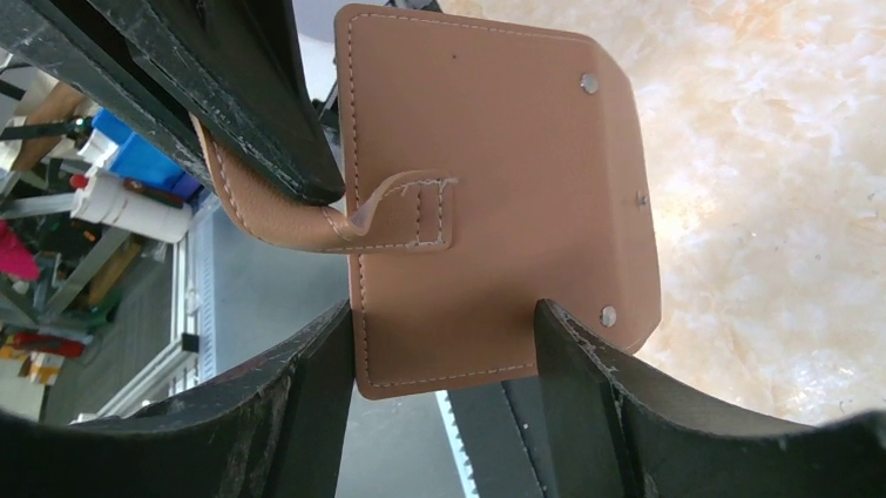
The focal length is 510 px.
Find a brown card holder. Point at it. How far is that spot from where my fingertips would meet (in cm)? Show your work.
Where the fingertips would meet: pixel (446, 308), depth ≈ 14.9 cm
Brown card holder: pixel (495, 220), depth ≈ 14.0 cm
Ahead = object depth - fingertip depth = 14.0 - 14.9 = -0.9 cm
Right of the fingertips ≈ 1.4 cm
Down from the fingertips ≈ -2.5 cm
Distance = √(ahead² + right² + down²) = √((-0.9)² + 1.4² + (-2.5)²) = 3.0 cm
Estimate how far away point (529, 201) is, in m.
0.14
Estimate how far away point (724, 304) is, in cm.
33.4
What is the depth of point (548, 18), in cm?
51.8
